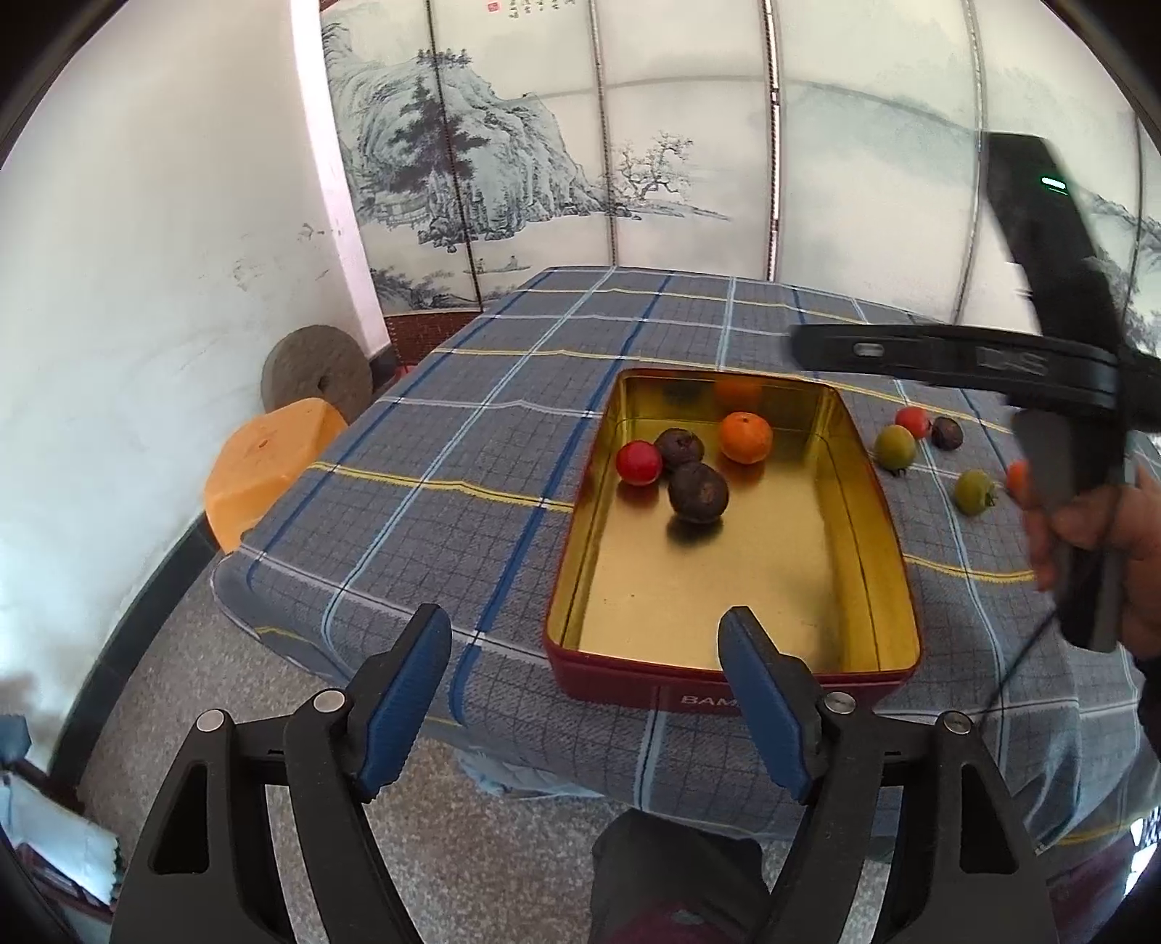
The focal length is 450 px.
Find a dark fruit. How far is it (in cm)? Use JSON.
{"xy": [699, 493], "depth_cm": 26.9}
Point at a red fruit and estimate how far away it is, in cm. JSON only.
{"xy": [638, 460], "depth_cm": 29.3}
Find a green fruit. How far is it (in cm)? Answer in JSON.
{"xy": [897, 444], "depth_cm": 28.2}
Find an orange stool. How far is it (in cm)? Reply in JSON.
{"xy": [268, 454], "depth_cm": 69.7}
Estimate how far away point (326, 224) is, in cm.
128.5
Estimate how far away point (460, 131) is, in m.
0.99
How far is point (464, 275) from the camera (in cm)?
137.8
